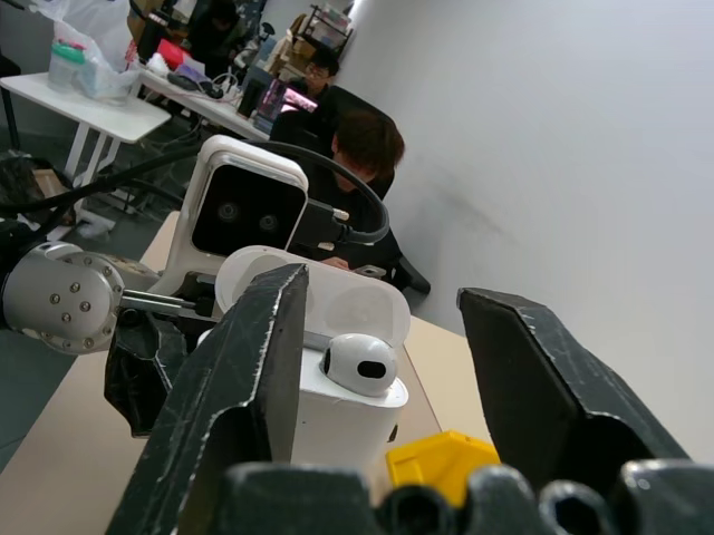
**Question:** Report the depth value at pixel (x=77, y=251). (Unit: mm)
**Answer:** 246

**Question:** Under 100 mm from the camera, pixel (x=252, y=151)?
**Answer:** No

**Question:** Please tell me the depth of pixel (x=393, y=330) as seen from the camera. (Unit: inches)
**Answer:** 5.1

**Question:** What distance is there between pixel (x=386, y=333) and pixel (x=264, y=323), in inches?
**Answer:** 2.5

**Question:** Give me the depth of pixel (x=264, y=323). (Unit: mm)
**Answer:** 69

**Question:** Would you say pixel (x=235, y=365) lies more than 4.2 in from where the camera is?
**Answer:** No

